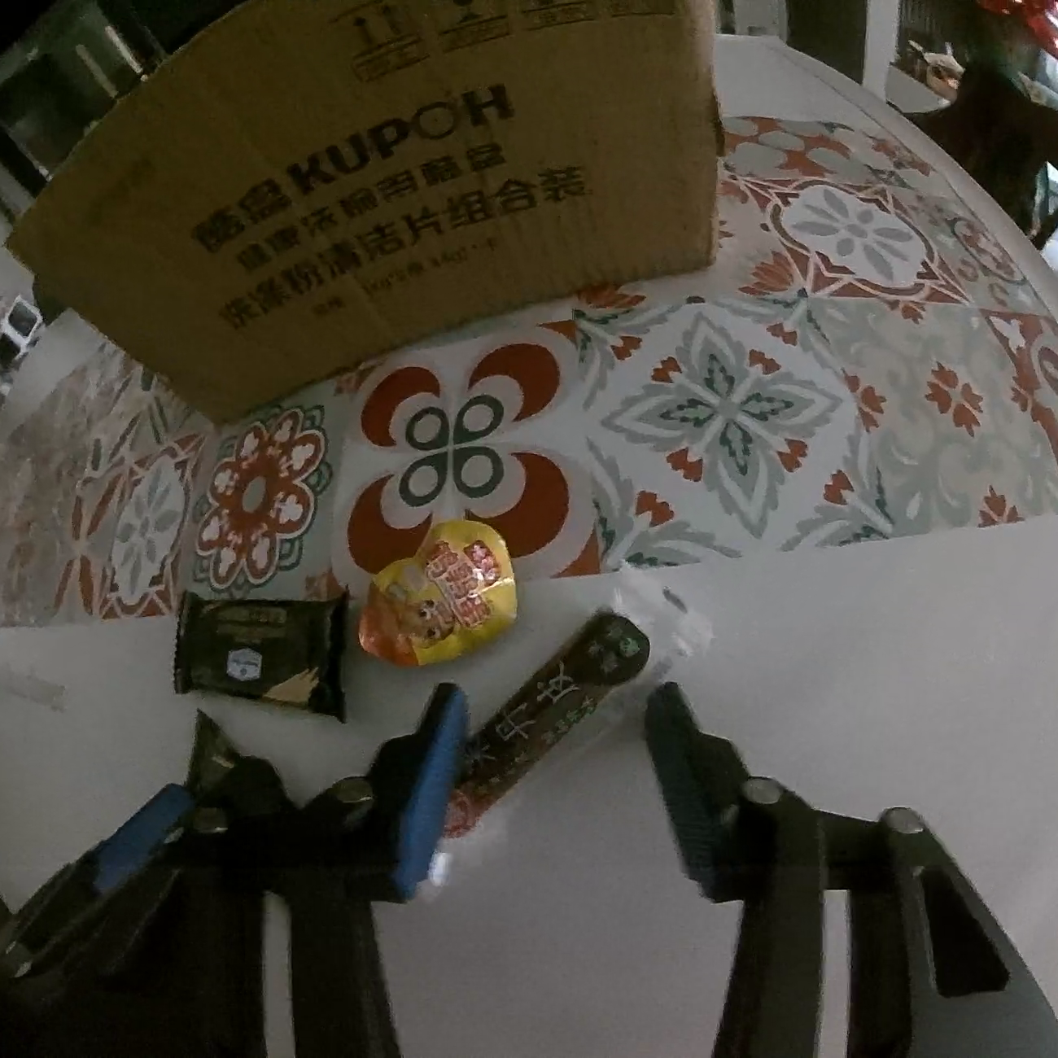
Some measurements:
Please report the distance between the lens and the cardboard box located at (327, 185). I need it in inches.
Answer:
4.0 in
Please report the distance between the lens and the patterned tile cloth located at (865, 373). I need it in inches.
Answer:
5.5 in
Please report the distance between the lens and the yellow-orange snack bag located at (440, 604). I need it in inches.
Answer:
5.0 in
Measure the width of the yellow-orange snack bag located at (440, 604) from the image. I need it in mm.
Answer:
31 mm
